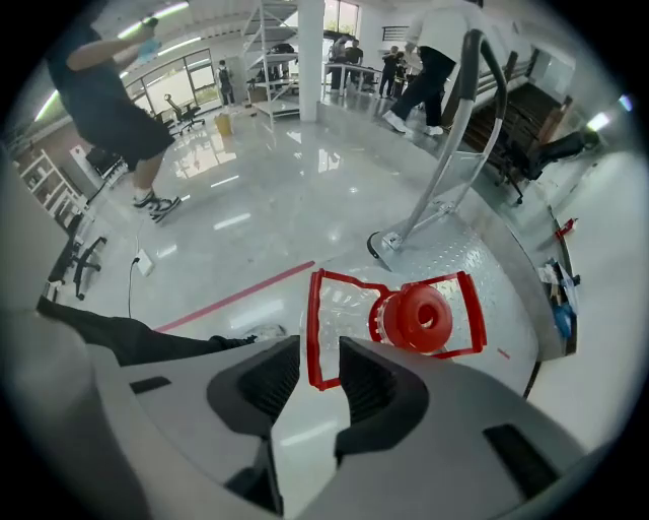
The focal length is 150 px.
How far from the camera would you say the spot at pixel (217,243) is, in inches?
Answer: 29.1 in
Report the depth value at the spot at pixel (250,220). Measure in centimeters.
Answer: 81.2 cm
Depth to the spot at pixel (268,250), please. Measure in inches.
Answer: 28.8 in
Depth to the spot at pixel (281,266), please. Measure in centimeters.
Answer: 69.4 cm
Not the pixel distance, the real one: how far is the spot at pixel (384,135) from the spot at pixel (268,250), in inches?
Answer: 53.8 in
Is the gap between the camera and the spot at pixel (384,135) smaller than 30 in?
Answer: no
